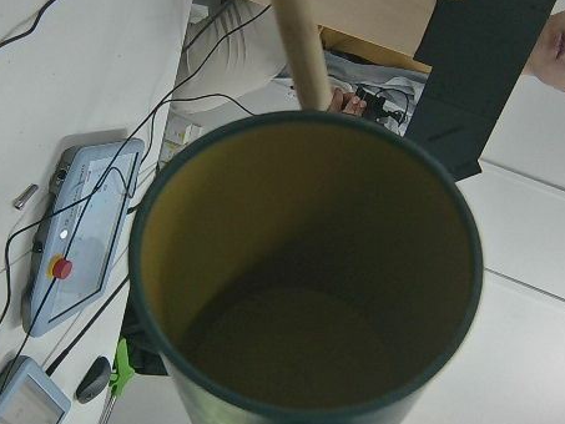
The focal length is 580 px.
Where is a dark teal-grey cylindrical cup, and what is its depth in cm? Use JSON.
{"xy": [304, 252], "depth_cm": 17.4}
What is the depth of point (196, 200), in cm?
14.1
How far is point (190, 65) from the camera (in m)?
1.15
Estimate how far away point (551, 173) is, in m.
2.17
